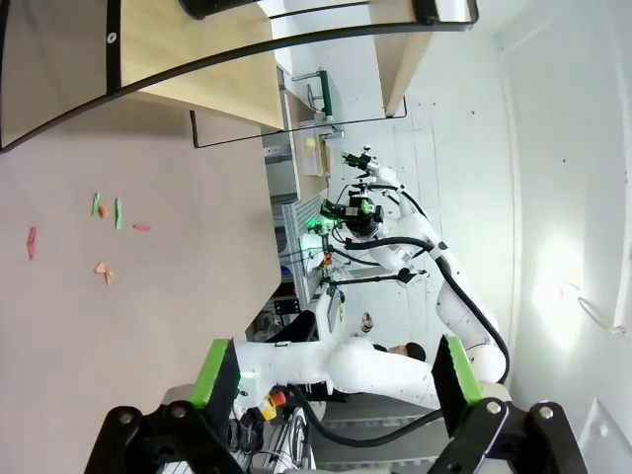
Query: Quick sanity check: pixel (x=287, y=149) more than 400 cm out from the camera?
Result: No.
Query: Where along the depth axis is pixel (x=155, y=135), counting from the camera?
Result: Approximately 47 cm.
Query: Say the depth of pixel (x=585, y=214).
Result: I'd say 238 cm.
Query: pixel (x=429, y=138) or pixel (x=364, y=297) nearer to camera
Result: Pixel (x=429, y=138) is closer.
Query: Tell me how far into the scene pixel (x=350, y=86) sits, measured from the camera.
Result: Pixel (x=350, y=86) sits about 342 cm away.
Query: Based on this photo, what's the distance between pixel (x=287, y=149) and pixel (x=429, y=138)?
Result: Roughly 219 cm.
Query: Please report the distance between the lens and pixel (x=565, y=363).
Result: 284 cm from the camera.
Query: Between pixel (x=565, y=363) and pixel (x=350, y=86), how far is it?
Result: Just about 360 cm.
